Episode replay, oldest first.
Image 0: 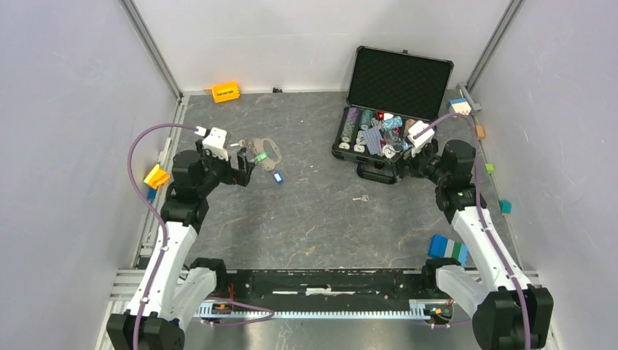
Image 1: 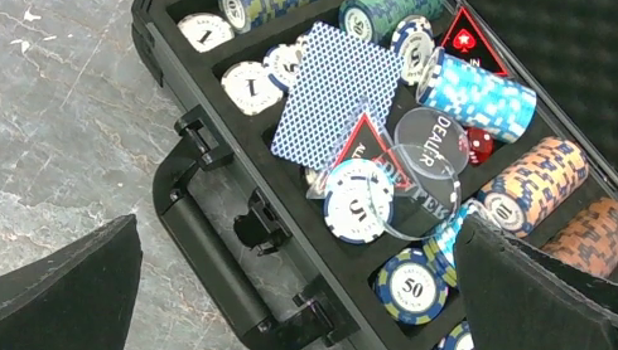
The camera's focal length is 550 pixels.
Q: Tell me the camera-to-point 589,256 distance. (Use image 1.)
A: 32.8 centimetres
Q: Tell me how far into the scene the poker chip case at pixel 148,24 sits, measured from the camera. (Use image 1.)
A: 32.9 centimetres
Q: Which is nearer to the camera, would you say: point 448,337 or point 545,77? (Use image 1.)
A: Point 448,337
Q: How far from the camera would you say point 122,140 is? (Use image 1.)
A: 36.0 centimetres
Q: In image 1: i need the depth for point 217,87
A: 32.5 centimetres
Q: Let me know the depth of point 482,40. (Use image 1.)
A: 38.5 centimetres
